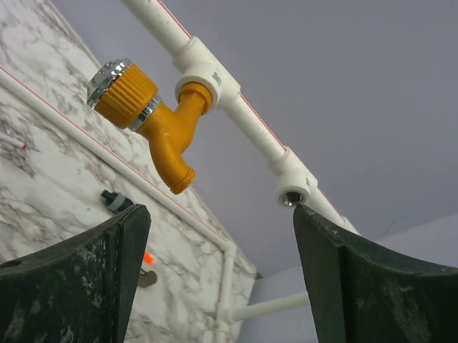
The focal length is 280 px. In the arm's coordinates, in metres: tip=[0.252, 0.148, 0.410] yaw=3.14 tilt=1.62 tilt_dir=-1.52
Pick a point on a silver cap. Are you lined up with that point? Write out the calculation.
Silver cap: at (115, 68)
Going straight down, the gripper lands: left of the picture
Gap right in the picture ≈ -0.076 m (measured in the arm's xy plane; from this camera angle, the point appears right of the landing spot)
Gap up in the picture ≈ 0.065 m
Picture right, in the arm's axes = (cos(yaw), sin(yaw)) = (cos(3.14), sin(3.14)) = (-1.000, 0.002)
Picture up, in the arm's axes = (-sin(yaw), cos(yaw)) = (-0.002, -1.000)
Move = gap right × picture right + gap up × picture up = -0.076 × (-1.000, 0.002) + 0.065 × (-0.002, -1.000) = (0.076, -0.065) m
New position = tip + move = (0.252, 0.148) + (0.076, -0.065) = (0.328, 0.083) m
Length of the move = √(0.076² + (-0.065)²) = 0.100 m
Lined up (within 0.02 m)? 0.100 ≥ 0.02, so no
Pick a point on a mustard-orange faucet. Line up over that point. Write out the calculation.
Mustard-orange faucet: at (122, 93)
Going straight down, the gripper lands: left of the picture
Gap right in the picture ≈ -0.066 m (measured in the arm's xy plane; from this camera angle, the point appears right of the landing spot)
Gap up in the picture ≈ 0.055 m
Picture right, in the arm's axes = (cos(yaw), sin(yaw)) = (cos(3.14), sin(3.14)) = (-1.000, 0.002)
Picture up, in the arm's axes = (-sin(yaw), cos(yaw)) = (-0.002, -1.000)
Move = gap right × picture right + gap up × picture up = -0.066 × (-1.000, 0.002) + 0.055 × (-0.002, -1.000) = (0.066, -0.055) m
New position = tip + move = (0.252, 0.148) + (0.066, -0.055) = (0.318, 0.093) m
Length of the move = √(0.066² + (-0.055)²) = 0.086 m
Lined up before moving (within 0.02 m)? 0.086 ≥ 0.02, so no
